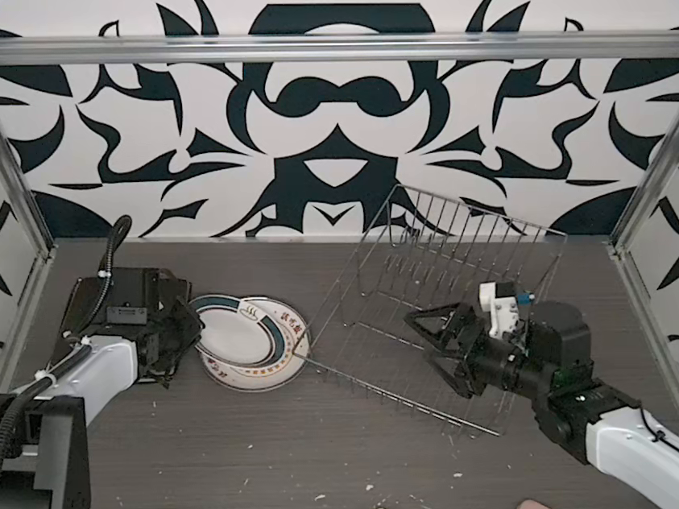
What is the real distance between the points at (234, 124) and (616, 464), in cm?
81.6
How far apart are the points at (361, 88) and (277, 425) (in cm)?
57.9
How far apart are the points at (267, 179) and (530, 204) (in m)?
0.531
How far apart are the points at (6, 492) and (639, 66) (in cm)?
109.8
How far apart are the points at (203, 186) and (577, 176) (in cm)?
72.0
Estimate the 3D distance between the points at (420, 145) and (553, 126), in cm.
24.2
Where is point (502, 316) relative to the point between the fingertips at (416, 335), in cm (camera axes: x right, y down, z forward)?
10.4, -2.6, -4.0
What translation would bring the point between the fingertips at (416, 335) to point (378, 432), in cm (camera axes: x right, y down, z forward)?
-3.7, 16.3, 14.0
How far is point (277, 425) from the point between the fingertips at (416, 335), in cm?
29.2
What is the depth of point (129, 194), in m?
1.206
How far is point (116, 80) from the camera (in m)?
1.021
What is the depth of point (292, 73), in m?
1.022
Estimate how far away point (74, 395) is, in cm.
54.4
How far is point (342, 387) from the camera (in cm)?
98.8
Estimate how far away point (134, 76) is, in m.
1.015
